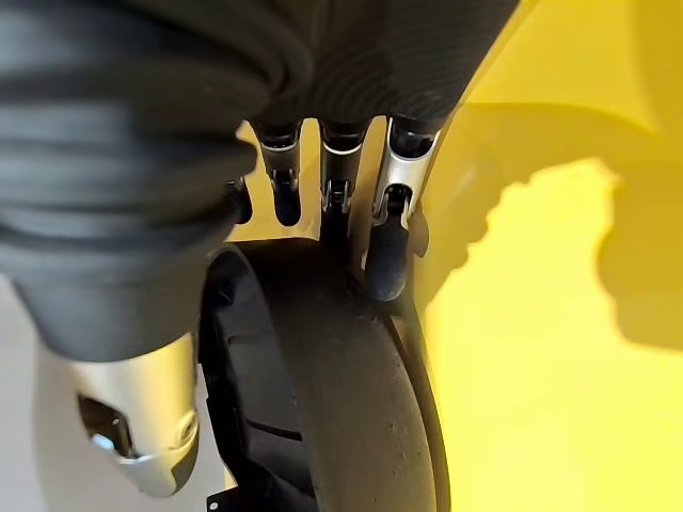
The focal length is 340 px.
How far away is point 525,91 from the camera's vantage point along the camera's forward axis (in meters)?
0.112

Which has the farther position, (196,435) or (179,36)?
(196,435)

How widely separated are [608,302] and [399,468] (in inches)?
3.61

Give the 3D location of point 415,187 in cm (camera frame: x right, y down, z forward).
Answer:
(3.1, -2.9, 11.6)

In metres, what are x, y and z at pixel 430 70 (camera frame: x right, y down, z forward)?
(0.022, -0.043, 0.072)

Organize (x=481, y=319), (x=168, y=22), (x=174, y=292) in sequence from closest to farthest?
(x=168, y=22) < (x=174, y=292) < (x=481, y=319)

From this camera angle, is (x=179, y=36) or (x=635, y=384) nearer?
(x=179, y=36)

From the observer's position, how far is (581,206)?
0.354ft

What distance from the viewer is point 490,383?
138 mm

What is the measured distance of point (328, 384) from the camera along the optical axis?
0.393 ft

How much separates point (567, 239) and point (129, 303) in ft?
0.420

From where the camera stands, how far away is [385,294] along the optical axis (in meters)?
0.134

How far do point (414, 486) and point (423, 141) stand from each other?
0.125 metres

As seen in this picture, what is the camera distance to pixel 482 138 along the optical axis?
0.408ft

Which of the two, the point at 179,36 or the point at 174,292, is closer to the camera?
the point at 179,36

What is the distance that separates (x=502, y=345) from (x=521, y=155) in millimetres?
71

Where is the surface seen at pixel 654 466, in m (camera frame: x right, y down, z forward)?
(0.105, 0.062, 0.104)

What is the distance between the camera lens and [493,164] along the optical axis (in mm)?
123

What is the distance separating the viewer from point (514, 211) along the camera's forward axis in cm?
12.2

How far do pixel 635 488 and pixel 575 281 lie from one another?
7.1 centimetres

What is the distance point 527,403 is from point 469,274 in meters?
0.054

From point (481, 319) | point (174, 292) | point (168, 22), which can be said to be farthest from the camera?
point (481, 319)

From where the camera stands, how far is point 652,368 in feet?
0.336
